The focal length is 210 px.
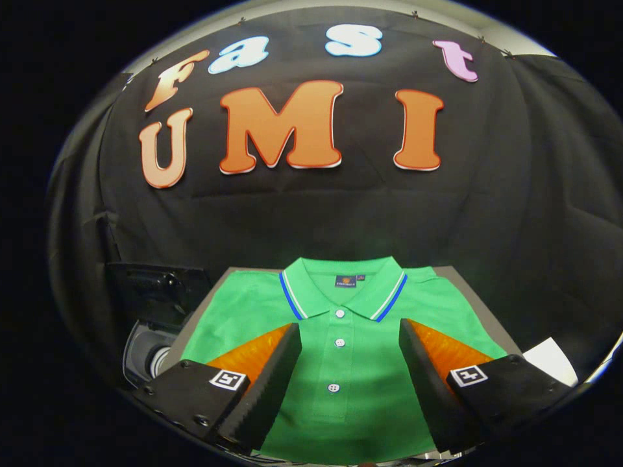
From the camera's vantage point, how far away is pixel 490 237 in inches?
24.81

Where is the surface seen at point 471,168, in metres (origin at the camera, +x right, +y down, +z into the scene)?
(0.535, -0.270, 0.549)

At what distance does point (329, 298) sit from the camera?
260mm

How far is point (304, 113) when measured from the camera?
54.0 cm

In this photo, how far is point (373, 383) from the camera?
129mm

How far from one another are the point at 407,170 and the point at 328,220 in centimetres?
31.7

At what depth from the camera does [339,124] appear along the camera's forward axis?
21.72 inches

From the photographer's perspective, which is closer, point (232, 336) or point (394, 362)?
point (394, 362)

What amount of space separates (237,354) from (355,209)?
0.618 meters

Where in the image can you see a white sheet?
[551, 359]

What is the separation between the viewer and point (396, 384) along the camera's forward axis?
0.121 meters

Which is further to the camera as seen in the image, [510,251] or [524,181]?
[510,251]

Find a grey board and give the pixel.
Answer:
(476,302)

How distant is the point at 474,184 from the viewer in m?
0.569

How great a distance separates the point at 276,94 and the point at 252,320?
675 millimetres

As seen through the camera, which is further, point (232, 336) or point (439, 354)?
point (232, 336)

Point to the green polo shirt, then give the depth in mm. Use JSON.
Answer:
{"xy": [344, 362], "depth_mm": 158}

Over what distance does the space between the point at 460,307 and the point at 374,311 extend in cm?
11.0

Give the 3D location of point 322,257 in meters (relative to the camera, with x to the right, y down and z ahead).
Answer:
(0.039, 0.095, 0.745)

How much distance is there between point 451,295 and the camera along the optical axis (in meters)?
0.222
